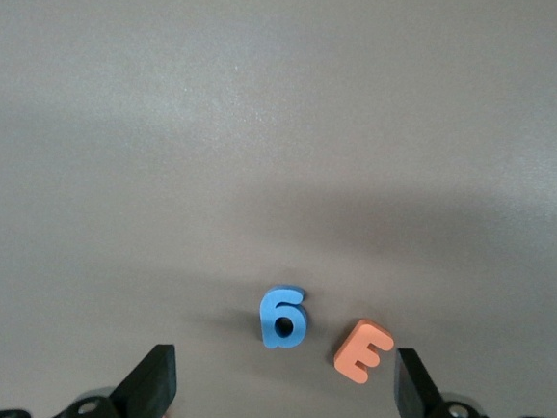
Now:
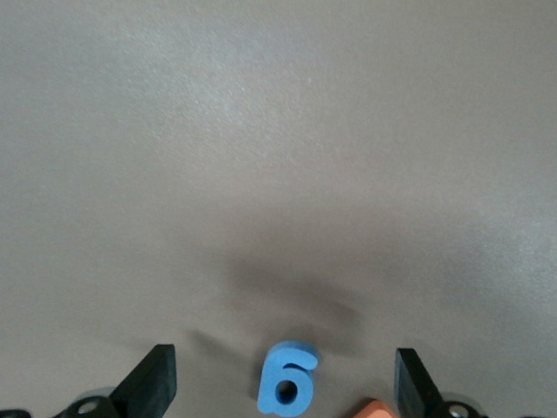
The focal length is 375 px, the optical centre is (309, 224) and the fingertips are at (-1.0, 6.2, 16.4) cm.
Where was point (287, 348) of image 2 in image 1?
[275, 290]
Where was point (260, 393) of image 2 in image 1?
[263, 332]
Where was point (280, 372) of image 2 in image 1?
[274, 311]
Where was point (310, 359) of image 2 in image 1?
[296, 295]
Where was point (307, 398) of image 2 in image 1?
[302, 327]
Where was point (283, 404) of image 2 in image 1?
[284, 338]
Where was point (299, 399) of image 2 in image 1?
[295, 330]
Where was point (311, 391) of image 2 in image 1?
[304, 321]
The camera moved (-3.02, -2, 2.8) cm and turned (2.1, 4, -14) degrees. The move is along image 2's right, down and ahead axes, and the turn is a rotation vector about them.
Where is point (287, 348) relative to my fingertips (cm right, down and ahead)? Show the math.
In image 1: (275, 290)
Lens distortion: small
Corrected for the turn = (275, 290) rotated by (-2.1, -4, 14) degrees = (231, 291)
Disparity in y = 291 − 348 = -57 px
Pixels from centre = 291 − 224 = 67 px
Depth = (focal length × move down − pixels from centre × move ahead) ÷ disparity = (375 × (-2) − 67 × 2.8) ÷ (-57) = (-750 − 187.6) ÷ (-57) = -937.6 ÷ (-57) = 16.4 cm
Right of the camera = (x − centre x) × depth ÷ focal length = (287 − 309) × 16.4 ÷ 375 = -1.0 cm
Down from the camera = (y − centre y) × depth ÷ focal length = (348 − 224) × 16.4 ÷ 375 = 5.4 cm
From the fingertips = (right, down, depth) − fingertips = (-1.0, 5.4, 16.4) − (-1.0, 6.2, 16.4) = (0.0, -0.8, 0.0) cm
Between the fingers? yes
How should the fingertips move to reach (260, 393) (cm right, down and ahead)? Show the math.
In image 1: (263, 332)
Lens distortion: small
Corrected for the turn = (263, 332) rotated by (-2.1, -4, 14) degrees = (209, 331)
Disparity in y = 331 − 393 = -62 px
Pixels from centre = 331 − 224 = 107 px
Depth = (focal length × move down − pixels from centre × move ahead) ÷ disparity = (375 × (-2) − 107 × 2.8) ÷ (-62) = (-750 − 299.6) ÷ (-62) = -1049.6 ÷ (-62) = 16.9 cm
Right of the camera = (x − centre x) × depth ÷ focal length = (260 − 309) × 16.9 ÷ 375 = -2.2 cm
Down from the camera = (y − centre y) × depth ÷ focal length = (393 − 224) × 16.9 ÷ 375 = 7.6 cm
From the fingertips = (right, down, depth) − fingertips = (-2.2, 7.6, 16.9) − (-1.0, 6.2, 16.4) = (-1.2, 1.4, 0.5) cm
Between the fingers? maybe
